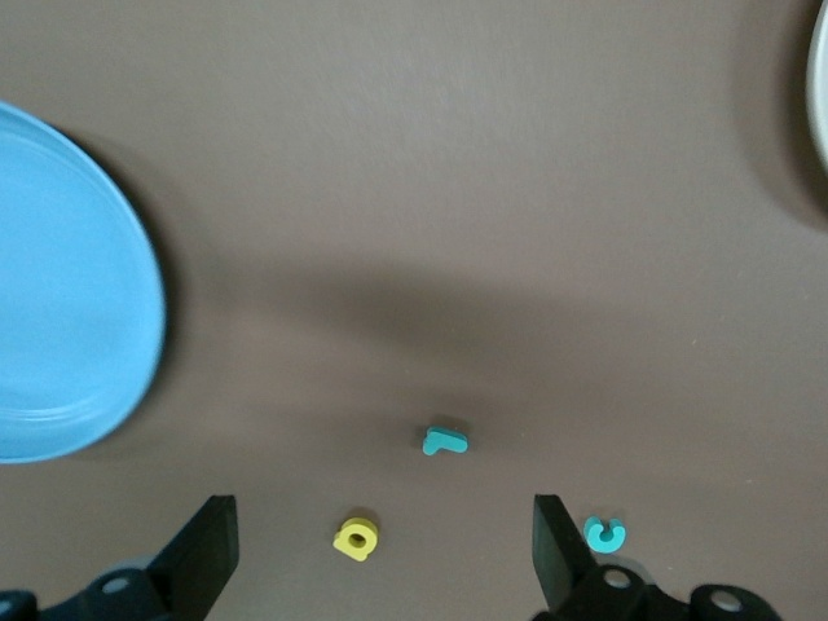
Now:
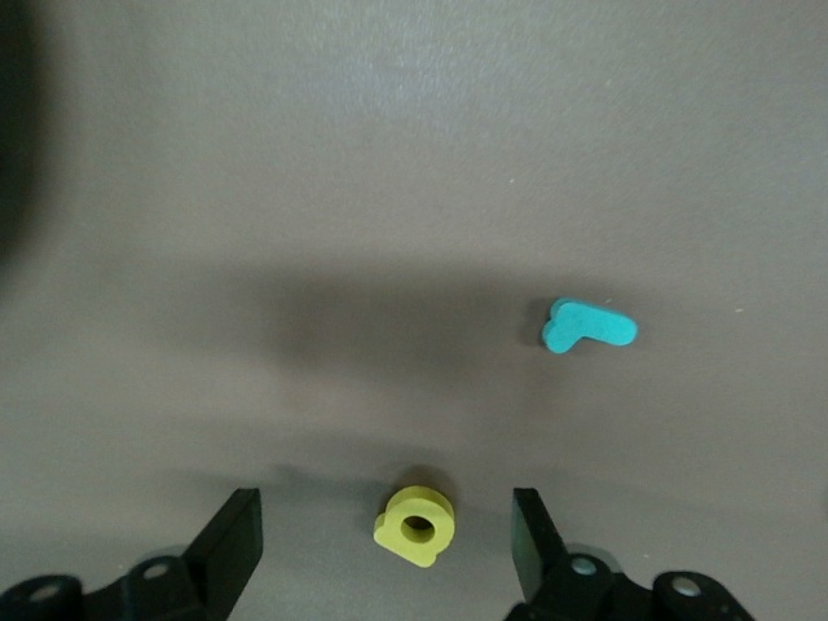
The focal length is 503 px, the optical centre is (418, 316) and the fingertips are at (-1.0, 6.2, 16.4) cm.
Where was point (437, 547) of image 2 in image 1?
[367, 550]
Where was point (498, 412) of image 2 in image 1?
[400, 481]
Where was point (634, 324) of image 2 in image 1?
[466, 442]
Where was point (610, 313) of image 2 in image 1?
[454, 437]
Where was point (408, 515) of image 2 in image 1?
[352, 533]
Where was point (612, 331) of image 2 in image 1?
[455, 446]
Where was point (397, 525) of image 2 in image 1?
[346, 538]
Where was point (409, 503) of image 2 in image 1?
[354, 527]
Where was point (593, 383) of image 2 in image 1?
[448, 469]
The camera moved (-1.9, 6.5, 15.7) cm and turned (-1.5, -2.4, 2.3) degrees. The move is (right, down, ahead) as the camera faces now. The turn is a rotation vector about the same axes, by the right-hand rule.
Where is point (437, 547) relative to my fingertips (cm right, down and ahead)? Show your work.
Match in image 1: (367, 550)
Lens distortion: small
With the camera's turn undone = (367, 550) rotated by (1.5, 2.4, -2.3) degrees = (398, 535)
Shift in x = 398 - 437 = -39 px
Pixels from centre = 398 - 418 = -20 px
Depth = (focal length * move right - pixels from centre * move ahead) / shift = (503 * (-1.9) - (-20) * 15.7) / (-39) = (-955.7 - (-314)) / (-39) = -641.7 / (-39) = 16.5 cm
Right of the camera = (x - centre x) * depth / focal length = (437 - 418) * 16.5 / 503 = 0.6 cm
Down from the camera = (y - centre y) * depth / focal length = (547 - 316) * 16.5 / 503 = 7.6 cm
Offset = (right, down, depth) - fingertips = (0.6, 7.6, 16.5) - (-1.0, 6.2, 16.4) = (1.6, 1.4, 0.1) cm
Between the fingers? maybe
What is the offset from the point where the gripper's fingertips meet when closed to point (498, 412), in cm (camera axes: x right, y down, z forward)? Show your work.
Match in image 1: (400, 481)
Lens distortion: small
With the camera's turn undone = (400, 481) rotated by (1.5, 2.4, -2.3) degrees = (427, 467)
Shift in x = 427 - 498 = -71 px
Pixels from centre = 427 - 418 = 9 px
Depth = (focal length * move right - pixels from centre * move ahead) / shift = (503 * (-1.9) - 9 * 15.7) / (-71) = (-955.7 - 141.3) / (-71) = -1097 / (-71) = 15.5 cm
Right of the camera = (x - centre x) * depth / focal length = (498 - 418) * 15.5 / 503 = 2.5 cm
Down from the camera = (y - centre y) * depth / focal length = (412 - 316) * 15.5 / 503 = 3.0 cm
Offset = (right, down, depth) - fingertips = (2.5, 3.0, 15.5) - (-1.0, 6.2, 16.4) = (3.5, -3.2, -0.9) cm
Between the fingers? no
